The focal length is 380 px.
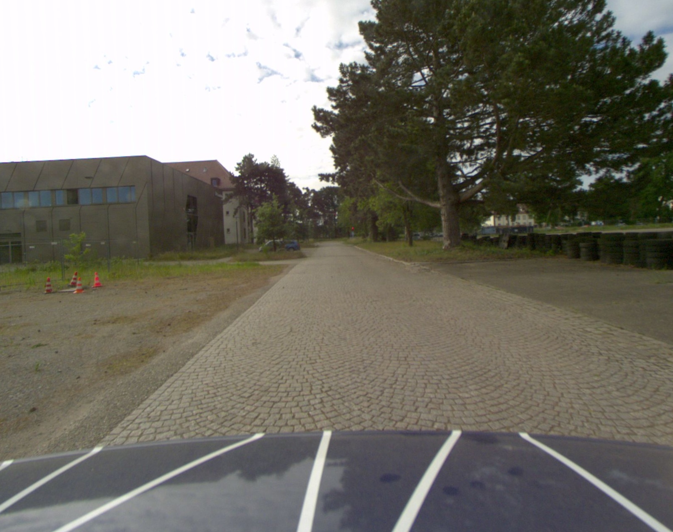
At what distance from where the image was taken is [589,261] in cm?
1601

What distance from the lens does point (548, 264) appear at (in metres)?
15.9

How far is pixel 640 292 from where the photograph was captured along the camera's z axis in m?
8.73

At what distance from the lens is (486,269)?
15.2 m

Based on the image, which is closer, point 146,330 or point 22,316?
point 146,330

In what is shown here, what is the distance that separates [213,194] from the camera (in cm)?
5646

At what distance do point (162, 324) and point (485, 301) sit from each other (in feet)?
23.4

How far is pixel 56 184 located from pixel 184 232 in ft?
43.5

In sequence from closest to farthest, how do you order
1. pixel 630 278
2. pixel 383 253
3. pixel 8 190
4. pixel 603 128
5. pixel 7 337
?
pixel 7 337, pixel 630 278, pixel 603 128, pixel 383 253, pixel 8 190

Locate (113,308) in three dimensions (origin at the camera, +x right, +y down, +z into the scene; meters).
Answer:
(-5.93, 1.10, 10.10)

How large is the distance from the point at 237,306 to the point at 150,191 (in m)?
32.0

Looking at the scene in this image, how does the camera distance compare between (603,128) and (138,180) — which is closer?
(603,128)

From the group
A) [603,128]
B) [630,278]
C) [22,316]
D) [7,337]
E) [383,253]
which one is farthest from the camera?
[383,253]

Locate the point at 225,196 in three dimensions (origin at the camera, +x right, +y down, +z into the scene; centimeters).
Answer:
(-2218, -1393, 7467)

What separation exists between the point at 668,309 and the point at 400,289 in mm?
5867

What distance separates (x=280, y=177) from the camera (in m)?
71.1

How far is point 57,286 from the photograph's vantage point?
1447 centimetres

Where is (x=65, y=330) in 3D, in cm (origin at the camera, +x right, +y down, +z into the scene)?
(-555, 130, 779)

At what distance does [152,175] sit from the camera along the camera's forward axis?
36819mm

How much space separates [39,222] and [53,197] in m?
2.70

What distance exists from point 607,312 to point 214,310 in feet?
27.0

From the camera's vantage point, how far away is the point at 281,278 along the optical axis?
16359 millimetres

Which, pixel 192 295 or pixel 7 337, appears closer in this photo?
pixel 7 337
